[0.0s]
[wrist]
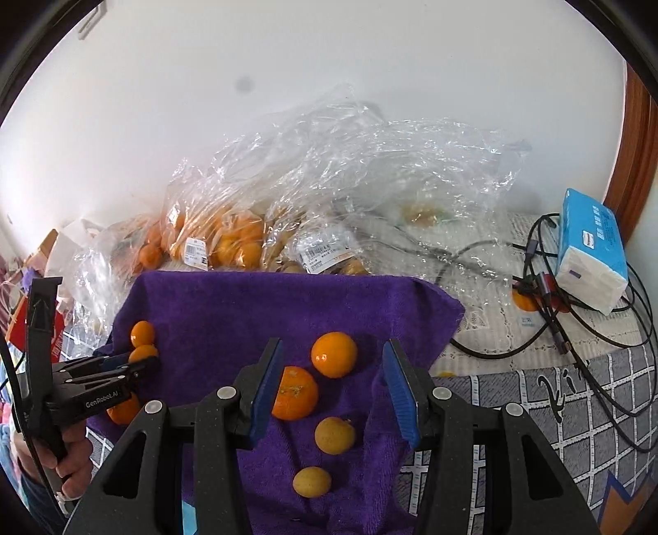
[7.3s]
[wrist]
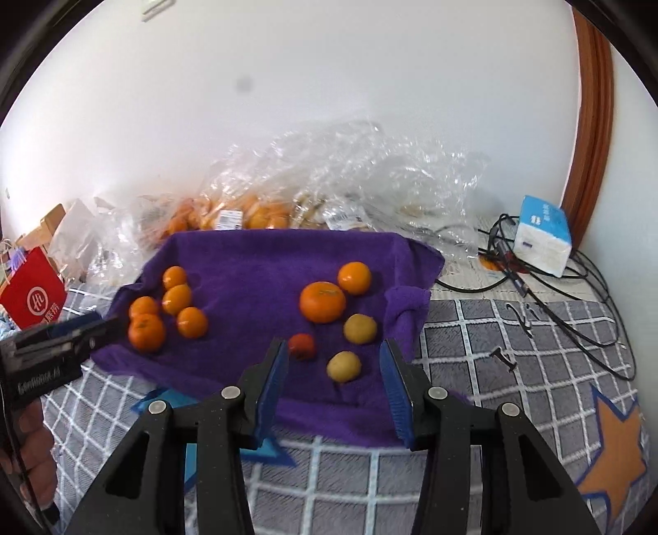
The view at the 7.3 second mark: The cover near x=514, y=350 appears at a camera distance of 7 inches.
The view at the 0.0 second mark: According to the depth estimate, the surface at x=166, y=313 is 10 inches from the camera.
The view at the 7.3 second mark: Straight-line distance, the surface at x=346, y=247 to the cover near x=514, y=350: 8 inches.
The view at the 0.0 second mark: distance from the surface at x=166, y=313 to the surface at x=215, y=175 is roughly 7 inches
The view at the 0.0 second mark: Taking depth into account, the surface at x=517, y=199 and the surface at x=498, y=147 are 7 inches apart.
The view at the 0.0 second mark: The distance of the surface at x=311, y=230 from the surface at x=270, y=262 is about 2 inches.
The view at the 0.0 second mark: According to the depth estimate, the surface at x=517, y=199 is 10 inches from the camera.
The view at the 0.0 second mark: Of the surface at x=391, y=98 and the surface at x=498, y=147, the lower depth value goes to the surface at x=498, y=147.
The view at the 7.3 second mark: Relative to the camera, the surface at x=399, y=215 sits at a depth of 13 inches.
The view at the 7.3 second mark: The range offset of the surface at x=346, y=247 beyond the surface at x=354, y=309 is 2 inches.
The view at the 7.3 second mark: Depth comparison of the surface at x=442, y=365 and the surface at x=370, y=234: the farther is the surface at x=370, y=234.
